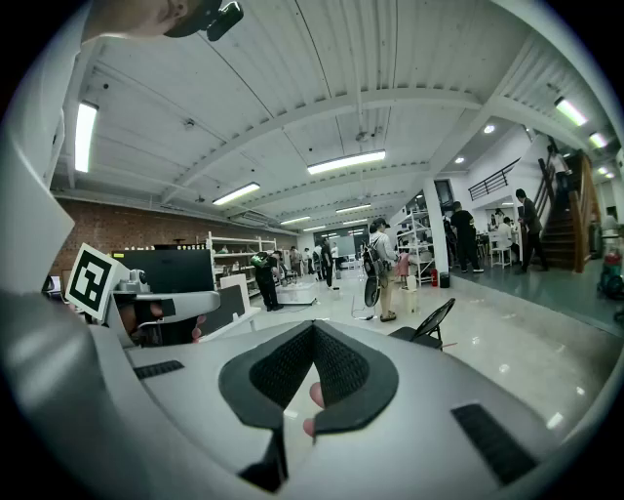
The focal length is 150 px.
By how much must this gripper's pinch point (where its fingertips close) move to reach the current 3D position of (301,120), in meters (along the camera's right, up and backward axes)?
(-0.145, 1.512, -1.261)

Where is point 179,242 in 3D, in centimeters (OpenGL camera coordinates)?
(-304.8, 13.7, -263.9)

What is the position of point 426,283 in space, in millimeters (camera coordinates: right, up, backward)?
(2951, -926, -3317)

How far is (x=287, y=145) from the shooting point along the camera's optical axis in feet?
6.608

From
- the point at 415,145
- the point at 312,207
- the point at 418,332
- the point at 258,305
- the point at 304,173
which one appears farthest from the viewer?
the point at 312,207

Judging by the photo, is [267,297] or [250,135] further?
[267,297]

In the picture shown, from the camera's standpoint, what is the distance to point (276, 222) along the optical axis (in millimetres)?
5237

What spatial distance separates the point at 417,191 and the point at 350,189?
2.061m

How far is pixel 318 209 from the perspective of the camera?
5.292m

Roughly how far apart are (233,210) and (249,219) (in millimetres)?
628

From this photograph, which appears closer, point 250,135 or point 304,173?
point 250,135

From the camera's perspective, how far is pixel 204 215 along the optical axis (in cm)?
351.8

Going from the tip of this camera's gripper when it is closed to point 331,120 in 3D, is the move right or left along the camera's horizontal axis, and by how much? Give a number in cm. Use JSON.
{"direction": "right", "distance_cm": 21.9}

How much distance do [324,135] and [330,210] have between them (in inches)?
132.28

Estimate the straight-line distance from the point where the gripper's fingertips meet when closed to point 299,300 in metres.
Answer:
3.443

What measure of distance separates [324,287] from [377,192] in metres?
3.648

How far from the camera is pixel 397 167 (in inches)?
113.07

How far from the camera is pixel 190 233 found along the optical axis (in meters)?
3.162

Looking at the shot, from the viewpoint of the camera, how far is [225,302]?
902mm

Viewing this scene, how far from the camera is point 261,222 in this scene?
5.050 m

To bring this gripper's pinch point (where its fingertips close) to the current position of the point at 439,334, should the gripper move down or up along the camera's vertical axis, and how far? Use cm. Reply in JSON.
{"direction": "down", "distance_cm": 62.5}

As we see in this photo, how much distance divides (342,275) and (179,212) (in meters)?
5.662

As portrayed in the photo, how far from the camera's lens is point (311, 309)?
9.995 ft

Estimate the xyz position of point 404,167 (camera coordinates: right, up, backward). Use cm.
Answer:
(203.2, 185.6, -282.5)

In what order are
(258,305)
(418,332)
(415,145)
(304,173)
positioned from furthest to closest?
(258,305)
(304,173)
(415,145)
(418,332)

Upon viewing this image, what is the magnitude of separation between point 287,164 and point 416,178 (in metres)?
3.530

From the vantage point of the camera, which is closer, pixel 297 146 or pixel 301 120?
pixel 301 120
